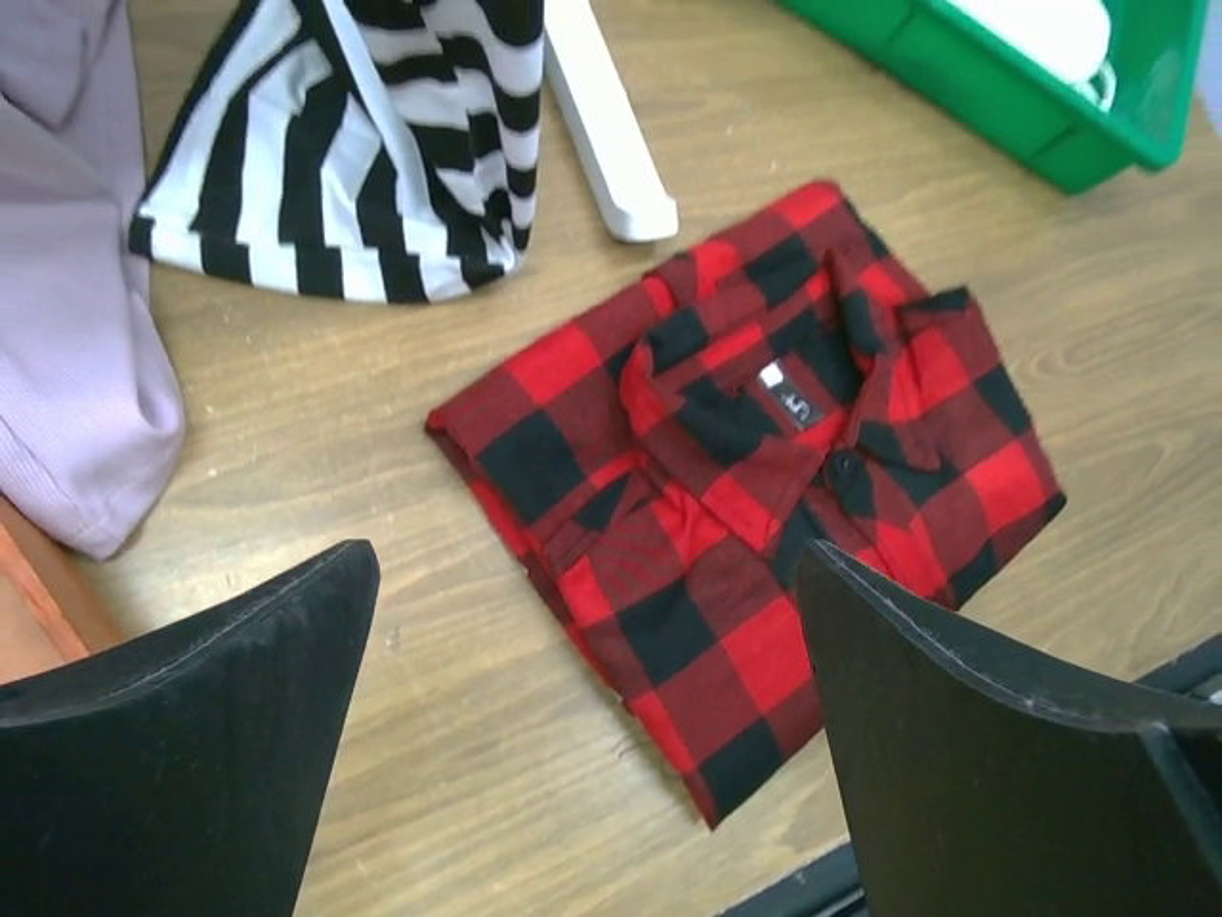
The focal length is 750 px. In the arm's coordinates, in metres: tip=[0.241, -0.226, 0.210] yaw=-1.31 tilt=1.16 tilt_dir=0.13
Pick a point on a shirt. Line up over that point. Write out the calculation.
Shirt: at (764, 478)
Where the gripper would land: (467, 622)
Error right in the picture ≈ 0.129 m
Error up in the picture ≈ 0.066 m
Picture right, in the arm's axes = (cos(yaw), sin(yaw)) = (cos(-1.31), sin(-1.31)) = (0.258, -0.966)
Picture up, in the arm's axes = (-sin(yaw), cos(yaw)) = (0.966, 0.258)
Move = error right × picture right + error up × picture up = 0.129 × (0.258, -0.966) + 0.066 × (0.966, 0.258) = (0.097, -0.108) m
New position = tip + move = (0.241, -0.226) + (0.097, -0.108) = (0.338, -0.334) m
Length of the move = √(0.097² + (-0.108)²) = 0.145 m
Lined up before moving (within 0.02 m)? 0.145 ≥ 0.02, so no
